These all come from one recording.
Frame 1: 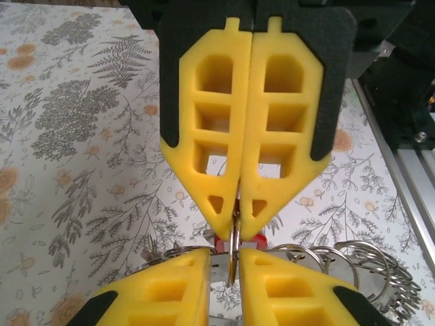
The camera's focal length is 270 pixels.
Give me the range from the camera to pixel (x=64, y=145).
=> Around 12.6 inches.
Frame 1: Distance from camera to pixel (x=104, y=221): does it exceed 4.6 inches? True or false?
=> True
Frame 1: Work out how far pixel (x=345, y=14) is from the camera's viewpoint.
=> About 2.6 inches from the camera.
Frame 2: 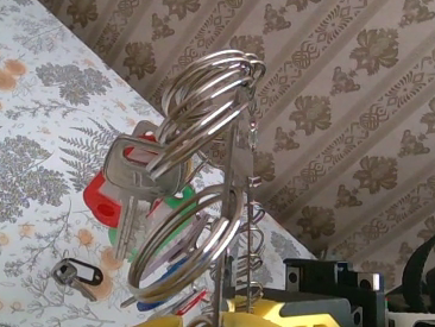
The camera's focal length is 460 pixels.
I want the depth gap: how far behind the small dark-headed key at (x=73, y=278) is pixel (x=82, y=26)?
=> That's about 14.5 inches.
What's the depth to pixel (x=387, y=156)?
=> Roughly 29.1 inches.
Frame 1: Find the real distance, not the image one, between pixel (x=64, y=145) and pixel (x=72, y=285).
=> About 6.7 inches apart.
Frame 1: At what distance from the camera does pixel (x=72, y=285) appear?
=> It's 8.9 inches away.
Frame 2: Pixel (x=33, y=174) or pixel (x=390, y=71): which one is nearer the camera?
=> That's pixel (x=33, y=174).
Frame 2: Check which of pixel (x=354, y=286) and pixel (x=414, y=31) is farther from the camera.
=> That's pixel (x=414, y=31).
